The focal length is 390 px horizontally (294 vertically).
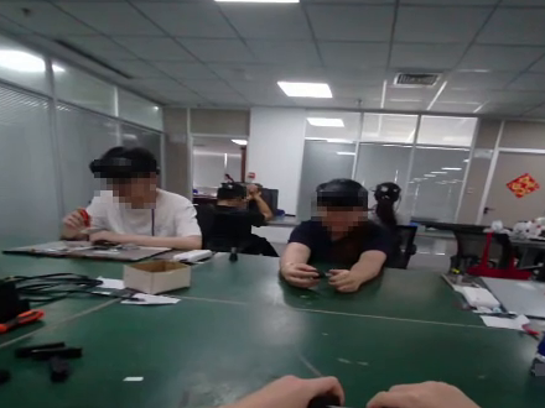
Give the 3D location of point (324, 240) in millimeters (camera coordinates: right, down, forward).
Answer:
(193, 185, 1421)

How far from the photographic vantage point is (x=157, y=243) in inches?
60.78

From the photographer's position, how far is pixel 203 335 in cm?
63.7

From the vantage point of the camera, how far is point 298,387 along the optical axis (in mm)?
341

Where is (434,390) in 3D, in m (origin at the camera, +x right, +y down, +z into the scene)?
(0.154, 0.234, 0.312)

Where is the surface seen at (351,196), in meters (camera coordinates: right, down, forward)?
(0.271, -0.028, 1.323)

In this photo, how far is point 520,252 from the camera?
365.5cm

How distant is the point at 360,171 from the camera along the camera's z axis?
5991 mm

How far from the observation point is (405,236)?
263.6 cm

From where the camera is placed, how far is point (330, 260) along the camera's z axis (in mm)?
1453

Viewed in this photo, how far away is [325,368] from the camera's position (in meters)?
0.499

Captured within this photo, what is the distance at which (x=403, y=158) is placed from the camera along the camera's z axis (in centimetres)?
584.4
